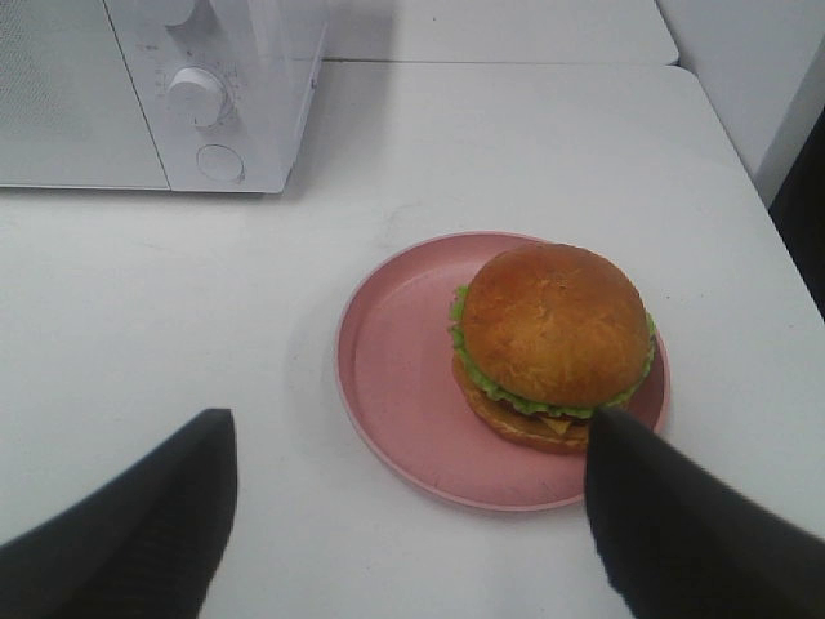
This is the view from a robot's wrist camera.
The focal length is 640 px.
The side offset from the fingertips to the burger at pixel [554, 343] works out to three inches to the right.
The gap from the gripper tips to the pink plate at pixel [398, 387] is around twelve inches.
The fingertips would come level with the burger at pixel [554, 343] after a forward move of eight inches.
